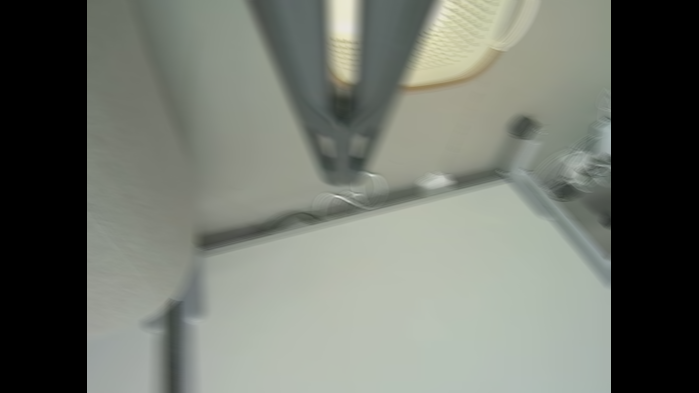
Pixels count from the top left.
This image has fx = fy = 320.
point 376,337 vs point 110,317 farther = point 376,337
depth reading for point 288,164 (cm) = 75.6
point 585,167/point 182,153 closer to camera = point 182,153
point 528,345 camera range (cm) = 68.3
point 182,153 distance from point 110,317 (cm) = 23.9
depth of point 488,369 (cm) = 64.8
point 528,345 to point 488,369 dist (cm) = 11.2
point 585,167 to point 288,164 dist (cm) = 123.2
